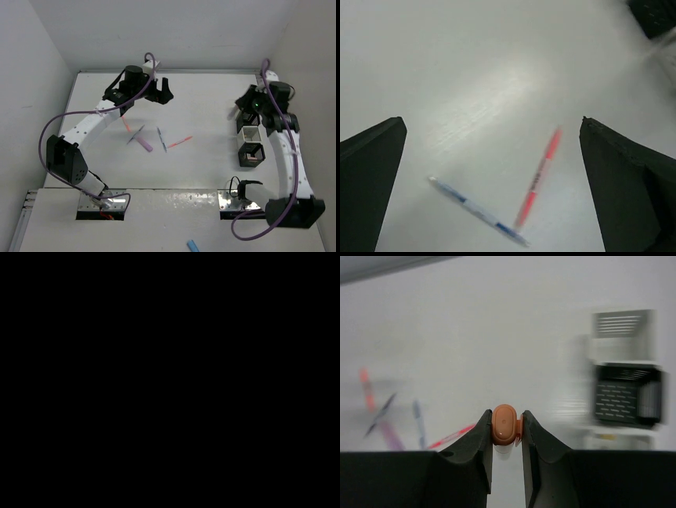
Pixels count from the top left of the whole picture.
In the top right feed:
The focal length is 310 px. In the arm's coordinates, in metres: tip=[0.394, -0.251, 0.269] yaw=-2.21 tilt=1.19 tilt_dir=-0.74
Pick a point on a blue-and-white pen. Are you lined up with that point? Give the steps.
Blue-and-white pen: at (478, 211)
Where the gripper would land if lowered straight down: (444, 161)
Error right in the picture ≈ 0.044 m
Error up in the picture ≈ -0.061 m
Picture right, in the arm's axes = (cos(yaw), sin(yaw)) = (cos(-2.21), sin(-2.21)) = (-0.597, -0.803)
Picture up, in the arm's axes = (-sin(yaw), cos(yaw)) = (0.803, -0.597)
Move = error right * picture right + error up * picture up = 0.044 * (-0.597, -0.803) + (-0.061) * (0.803, -0.597) = (-0.075, 0.001) m
New position = tip + move = (0.394, -0.251) + (-0.075, 0.001) = (0.319, -0.250) m
Length of the move = sqrt((-0.075)^2 + 0.001^2) = 0.075 m
Lined up (within 0.02 m)? 0.075 >= 0.02, so no
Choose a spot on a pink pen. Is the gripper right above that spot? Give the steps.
Pink pen: at (539, 177)
Where the gripper would land if lowered straight down: (444, 161)
Error right in the picture ≈ 0.126 m
Error up in the picture ≈ -0.021 m
Picture right, in the arm's axes = (cos(yaw), sin(yaw)) = (cos(-2.21), sin(-2.21)) = (-0.597, -0.803)
Picture up, in the arm's axes = (-sin(yaw), cos(yaw)) = (0.803, -0.597)
Move = error right * picture right + error up * picture up = 0.126 * (-0.597, -0.803) + (-0.021) * (0.803, -0.597) = (-0.092, -0.089) m
New position = tip + move = (0.394, -0.251) + (-0.092, -0.089) = (0.302, -0.340) m
Length of the move = sqrt((-0.092)^2 + (-0.089)^2) = 0.128 m
Lined up (within 0.02 m)? 0.128 >= 0.02, so no
